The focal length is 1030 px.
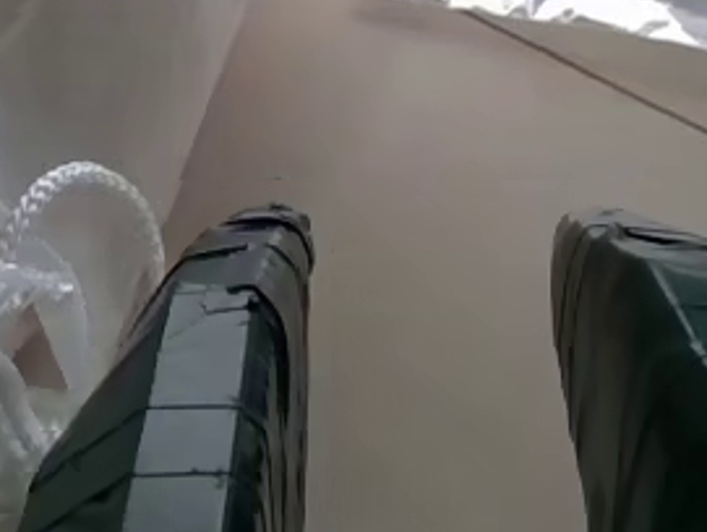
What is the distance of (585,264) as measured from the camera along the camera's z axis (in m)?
0.090

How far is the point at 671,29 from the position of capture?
0.229 metres

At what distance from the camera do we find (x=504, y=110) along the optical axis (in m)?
0.223

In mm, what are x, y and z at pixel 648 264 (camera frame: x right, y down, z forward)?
(22, 0, 78)

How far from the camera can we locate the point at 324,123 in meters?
0.222

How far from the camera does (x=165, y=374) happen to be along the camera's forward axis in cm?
6.7

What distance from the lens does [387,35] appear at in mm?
233

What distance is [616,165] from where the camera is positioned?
0.216 meters

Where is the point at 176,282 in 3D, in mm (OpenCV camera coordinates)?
(-13, 1, 77)

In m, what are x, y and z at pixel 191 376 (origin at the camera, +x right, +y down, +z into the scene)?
(-0.010, 0.007, 0.067)

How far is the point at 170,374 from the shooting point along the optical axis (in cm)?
6.7

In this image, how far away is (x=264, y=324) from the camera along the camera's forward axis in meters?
0.071
